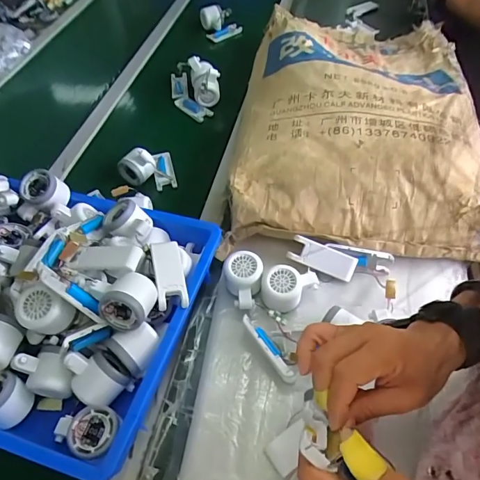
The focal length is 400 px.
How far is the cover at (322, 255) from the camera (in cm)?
62.2
